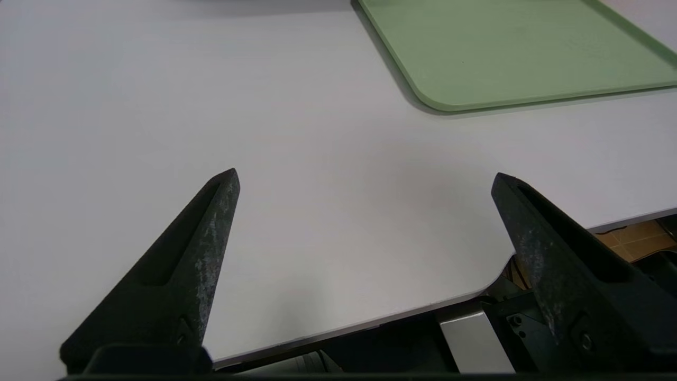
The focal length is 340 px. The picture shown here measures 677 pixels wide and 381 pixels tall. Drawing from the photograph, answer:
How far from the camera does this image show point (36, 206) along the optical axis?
24.2 cm

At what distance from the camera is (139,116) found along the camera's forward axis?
305 mm

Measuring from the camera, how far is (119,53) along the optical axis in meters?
0.36

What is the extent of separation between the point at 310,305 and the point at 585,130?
1.086ft

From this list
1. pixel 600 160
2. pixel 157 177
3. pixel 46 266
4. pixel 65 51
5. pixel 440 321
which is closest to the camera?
pixel 46 266

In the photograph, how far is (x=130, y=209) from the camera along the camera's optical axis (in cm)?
24.8

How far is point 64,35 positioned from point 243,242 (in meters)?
0.33

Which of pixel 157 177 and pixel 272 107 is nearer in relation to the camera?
pixel 157 177

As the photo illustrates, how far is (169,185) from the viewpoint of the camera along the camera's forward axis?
0.26m

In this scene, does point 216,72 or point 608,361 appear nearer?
point 608,361

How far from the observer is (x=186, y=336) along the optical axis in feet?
0.26

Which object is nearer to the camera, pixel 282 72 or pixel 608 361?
pixel 608 361

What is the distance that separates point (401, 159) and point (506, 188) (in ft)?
0.62

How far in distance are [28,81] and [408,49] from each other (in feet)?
1.28

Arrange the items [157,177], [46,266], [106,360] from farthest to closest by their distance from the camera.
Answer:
[157,177] → [46,266] → [106,360]

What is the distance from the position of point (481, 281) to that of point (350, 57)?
0.28 meters

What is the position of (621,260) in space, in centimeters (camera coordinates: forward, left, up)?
(8.0, -6.7, -1.6)

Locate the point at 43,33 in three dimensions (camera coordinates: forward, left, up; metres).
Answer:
(0.366, 0.318, 0.172)

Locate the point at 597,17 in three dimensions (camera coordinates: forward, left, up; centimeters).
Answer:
(50.6, -39.0, 26.2)

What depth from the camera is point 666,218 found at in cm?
31.0

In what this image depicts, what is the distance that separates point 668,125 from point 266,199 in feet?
1.42

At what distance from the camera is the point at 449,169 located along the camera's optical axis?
29.9cm

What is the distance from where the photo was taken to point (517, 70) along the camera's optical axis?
15.67 inches
